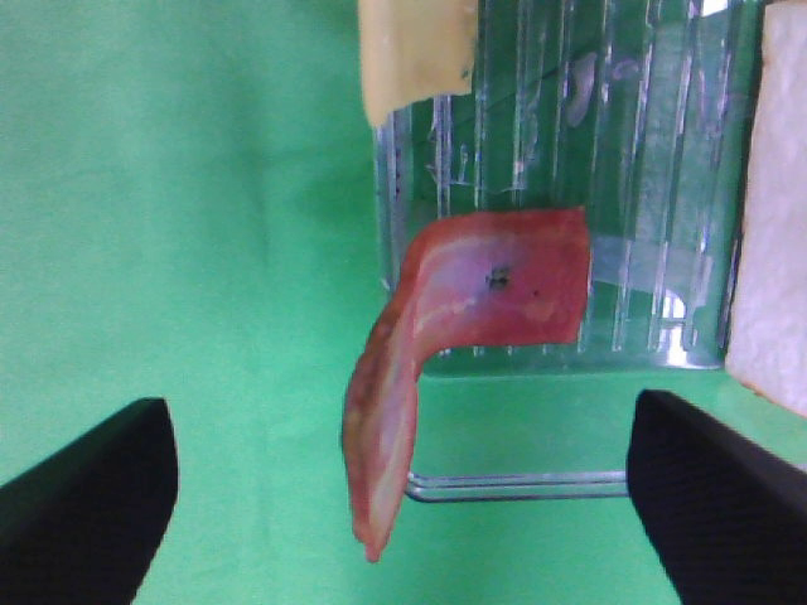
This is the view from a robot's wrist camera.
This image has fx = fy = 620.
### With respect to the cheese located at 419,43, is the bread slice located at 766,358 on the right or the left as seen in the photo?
right

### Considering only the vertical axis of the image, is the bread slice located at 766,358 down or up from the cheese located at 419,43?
down

